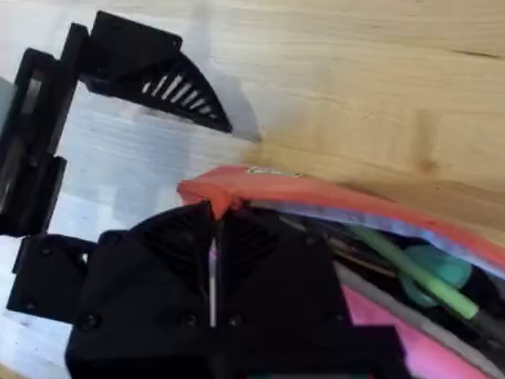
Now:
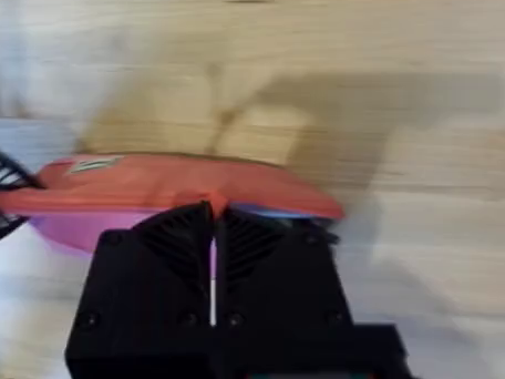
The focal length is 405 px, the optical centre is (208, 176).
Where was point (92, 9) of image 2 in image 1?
[304, 37]
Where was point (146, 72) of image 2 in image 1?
[347, 105]
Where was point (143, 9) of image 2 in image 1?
[358, 45]
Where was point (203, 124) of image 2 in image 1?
[399, 169]
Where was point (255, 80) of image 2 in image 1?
[471, 134]
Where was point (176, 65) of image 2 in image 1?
[382, 104]
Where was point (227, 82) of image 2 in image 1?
[437, 131]
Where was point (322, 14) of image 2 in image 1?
out of view
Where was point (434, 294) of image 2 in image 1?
out of view
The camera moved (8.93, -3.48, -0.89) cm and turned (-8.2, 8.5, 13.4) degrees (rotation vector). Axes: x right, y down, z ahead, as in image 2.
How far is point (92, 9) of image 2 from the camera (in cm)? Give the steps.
Same point in image 1: (304, 37)
Lens distortion: small
Corrected for the turn = (304, 37) rotated by (8.2, -8.5, -13.4) degrees = (204, -41)
Disparity in x = 204 - 92 = 112 px
Pixels from centre = 204 - 208 = -4 px
Depth = (focal length · move right - pixels from centre · move ahead) / disparity = (405 · 8.93 - (-4) · (-0.89)) / 112 = (3616.65 - 3.56) / 112 = 3613.09 / 112 = 32.3 cm
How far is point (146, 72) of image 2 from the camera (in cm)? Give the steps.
Same point in image 1: (347, 105)
Lens distortion: small
Corrected for the turn = (347, 105) rotated by (8.2, -8.5, -13.4) degrees = (261, 23)
Disparity in x = 261 - 146 = 115 px
Pixels from centre = 261 - 208 = 53 px
Depth = (focal length · move right - pixels from centre · move ahead) / disparity = (405 · 8.93 - 53 · (-0.89)) / 115 = (3616.65 - (-47.17)) / 115 = 3663.82 / 115 = 31.9 cm
